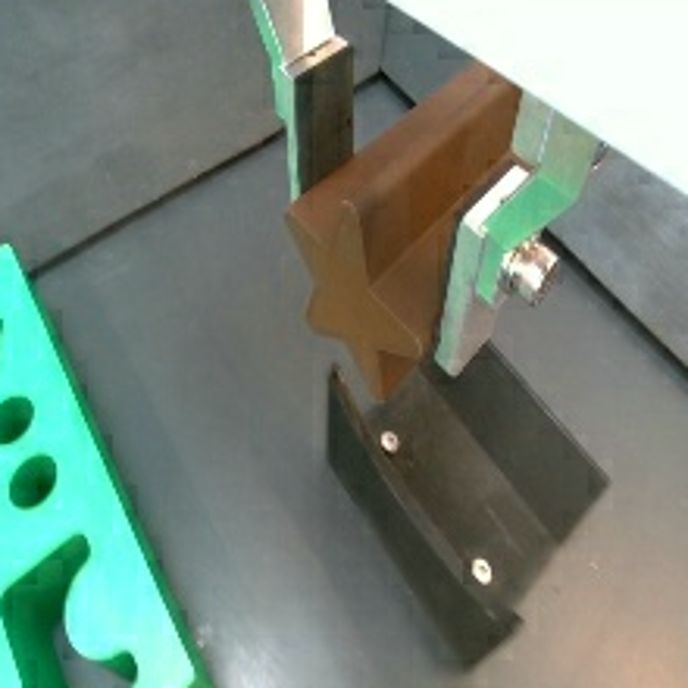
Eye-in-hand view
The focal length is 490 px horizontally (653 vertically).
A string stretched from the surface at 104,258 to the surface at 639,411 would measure 0.387 meters.
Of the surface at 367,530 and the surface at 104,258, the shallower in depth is the surface at 367,530.
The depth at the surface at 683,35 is 0.060 meters.
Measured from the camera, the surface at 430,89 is 0.439 meters away.
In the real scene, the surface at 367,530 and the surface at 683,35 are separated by 0.250 meters, point to point.
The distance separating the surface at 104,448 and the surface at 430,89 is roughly 0.342 meters.
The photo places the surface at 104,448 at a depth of 0.284 meters.
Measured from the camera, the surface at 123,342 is 0.332 meters away.
